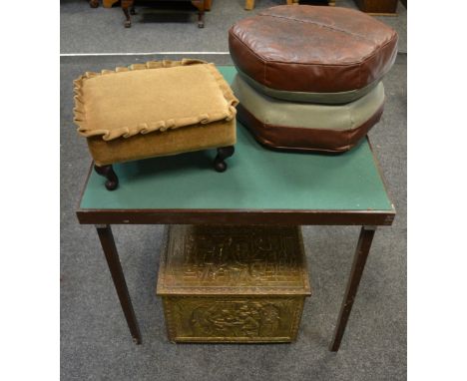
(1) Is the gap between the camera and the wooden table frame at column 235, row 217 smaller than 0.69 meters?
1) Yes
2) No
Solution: 2
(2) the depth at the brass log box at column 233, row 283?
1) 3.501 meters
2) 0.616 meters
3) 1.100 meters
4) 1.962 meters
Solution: 4
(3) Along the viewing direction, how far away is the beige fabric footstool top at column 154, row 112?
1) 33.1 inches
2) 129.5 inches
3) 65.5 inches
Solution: 3
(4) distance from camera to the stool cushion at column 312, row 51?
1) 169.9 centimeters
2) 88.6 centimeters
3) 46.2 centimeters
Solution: 1
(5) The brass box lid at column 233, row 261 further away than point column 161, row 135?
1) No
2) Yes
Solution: 2
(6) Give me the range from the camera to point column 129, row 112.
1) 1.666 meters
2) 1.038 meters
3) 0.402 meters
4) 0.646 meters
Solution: 1
